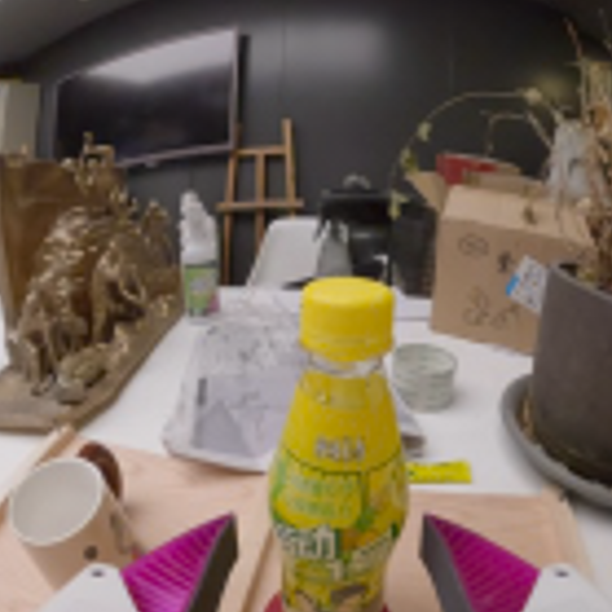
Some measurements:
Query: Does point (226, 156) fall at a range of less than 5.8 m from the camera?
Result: Yes
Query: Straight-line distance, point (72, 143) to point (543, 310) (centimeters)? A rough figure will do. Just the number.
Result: 303
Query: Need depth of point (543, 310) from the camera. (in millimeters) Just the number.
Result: 355
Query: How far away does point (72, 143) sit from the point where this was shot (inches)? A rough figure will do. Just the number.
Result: 89
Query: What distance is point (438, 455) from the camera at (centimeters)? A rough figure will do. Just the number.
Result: 37
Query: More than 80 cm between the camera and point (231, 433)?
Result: No
